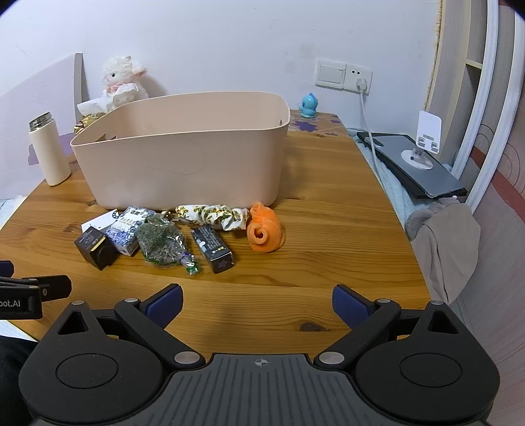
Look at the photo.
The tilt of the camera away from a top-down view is 50°.
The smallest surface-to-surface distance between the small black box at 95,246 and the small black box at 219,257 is 9.3 cm.
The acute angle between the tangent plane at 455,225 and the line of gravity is 59°.
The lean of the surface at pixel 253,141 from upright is 6°.
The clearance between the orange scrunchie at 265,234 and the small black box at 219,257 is 2.3 cm.
